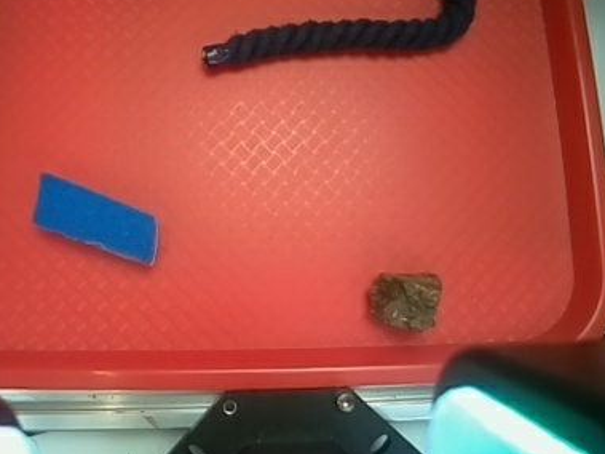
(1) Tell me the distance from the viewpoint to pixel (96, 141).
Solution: The depth of pixel (96, 141) is 27.5 centimeters.
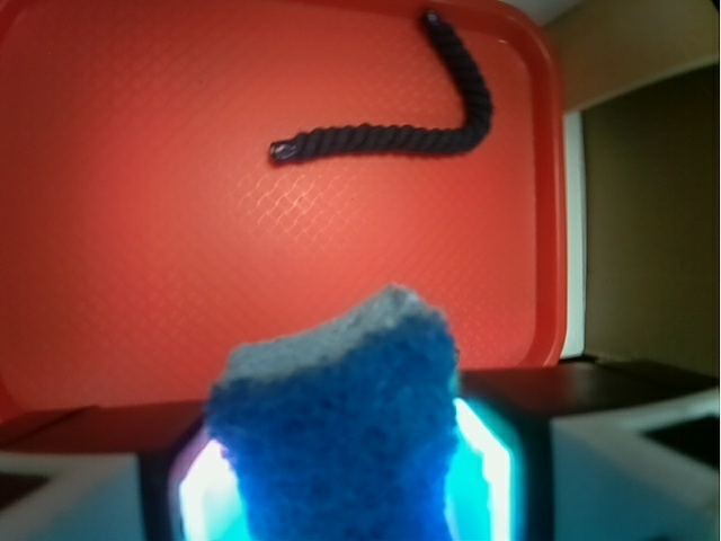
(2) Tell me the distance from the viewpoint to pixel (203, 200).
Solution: The depth of pixel (203, 200) is 21.3 centimeters.
